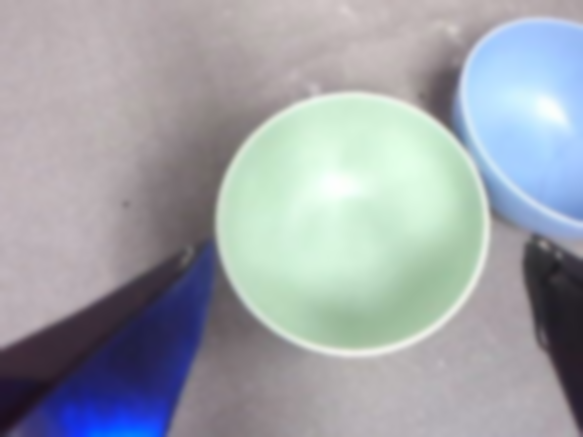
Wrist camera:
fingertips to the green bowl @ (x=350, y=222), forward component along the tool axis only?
Looking down the gripper's axis, the fingertips are behind the green bowl @ (x=350, y=222) by 239 mm.
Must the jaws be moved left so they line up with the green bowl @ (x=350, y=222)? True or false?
True
